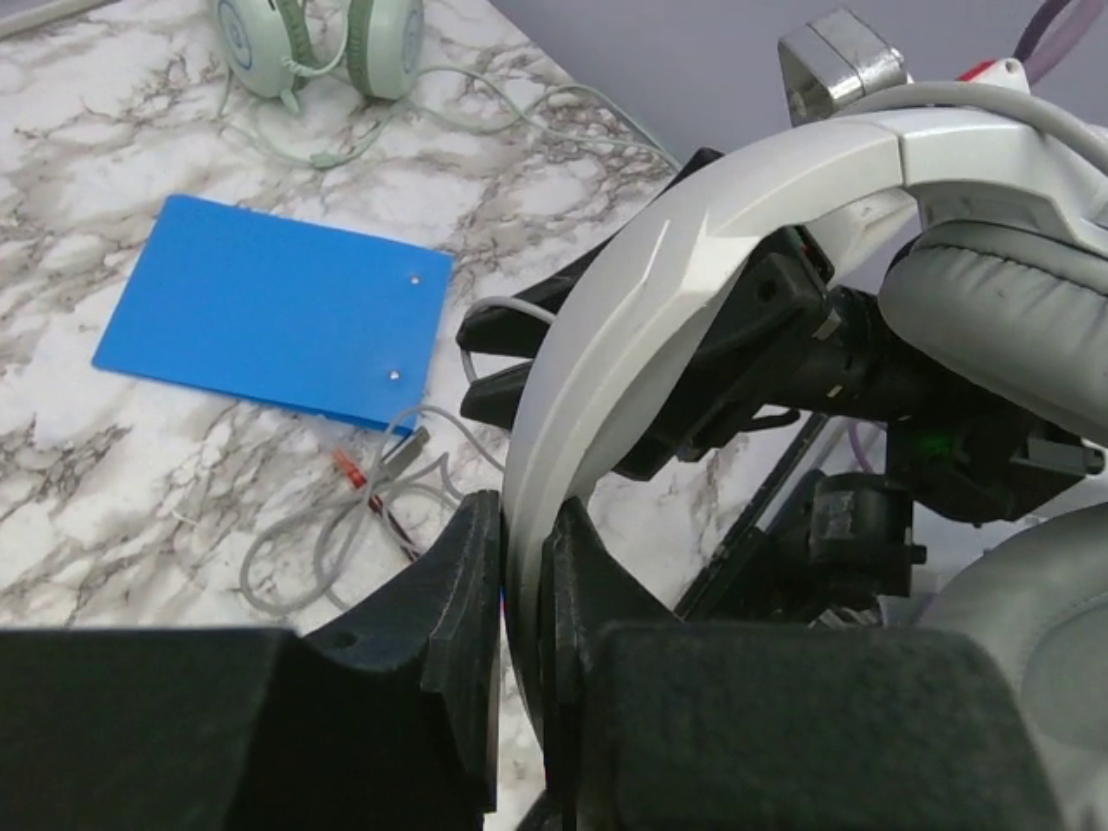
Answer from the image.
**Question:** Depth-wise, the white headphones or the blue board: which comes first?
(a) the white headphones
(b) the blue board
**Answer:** (a)

